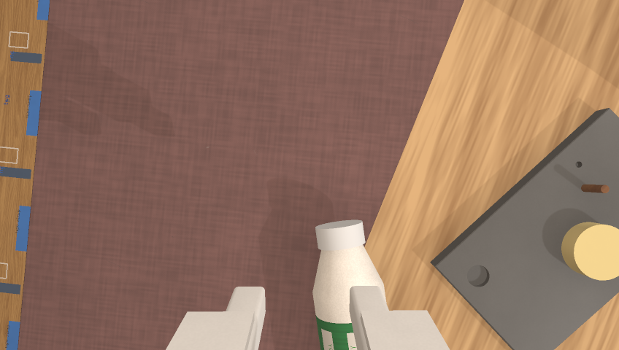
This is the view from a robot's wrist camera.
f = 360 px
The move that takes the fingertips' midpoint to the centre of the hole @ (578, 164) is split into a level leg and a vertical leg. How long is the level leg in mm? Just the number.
179
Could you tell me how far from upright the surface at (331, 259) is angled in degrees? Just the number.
54
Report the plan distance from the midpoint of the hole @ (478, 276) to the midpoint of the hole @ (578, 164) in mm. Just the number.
96
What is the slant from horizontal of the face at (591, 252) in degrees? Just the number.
0
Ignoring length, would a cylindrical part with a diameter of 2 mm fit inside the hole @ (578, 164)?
Yep.
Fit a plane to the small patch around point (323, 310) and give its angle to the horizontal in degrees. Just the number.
47
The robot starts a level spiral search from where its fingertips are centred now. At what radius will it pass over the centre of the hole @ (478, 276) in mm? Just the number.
107
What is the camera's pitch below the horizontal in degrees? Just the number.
87
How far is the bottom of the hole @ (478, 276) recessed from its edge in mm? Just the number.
4
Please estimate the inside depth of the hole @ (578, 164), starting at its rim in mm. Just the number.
4
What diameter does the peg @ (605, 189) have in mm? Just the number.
5
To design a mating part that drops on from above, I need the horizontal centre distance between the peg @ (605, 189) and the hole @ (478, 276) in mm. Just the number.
88
